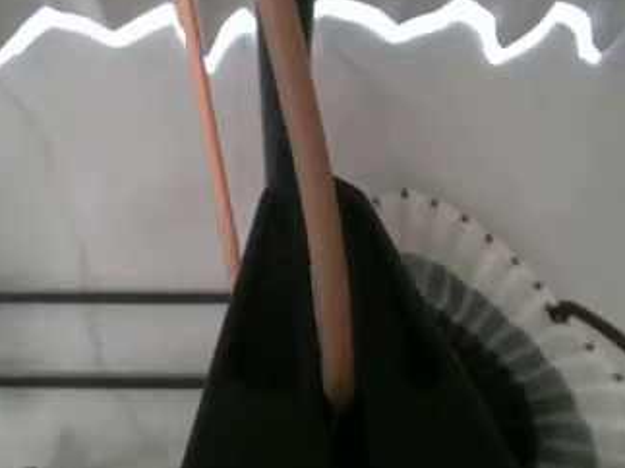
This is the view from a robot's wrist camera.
From the camera's viewpoint, the closer of point (0, 215) and point (567, 376) is point (567, 376).
Going straight from point (351, 58) to point (84, 219) covers 24 in.
In this image, the depth of point (8, 277) is roughly 43 in.
Point (35, 439) sits 40 in from the camera.
In this image, the depth of point (351, 58) is roughly 49 in.
The distance between the camera and point (107, 304) comes out to 43 in.
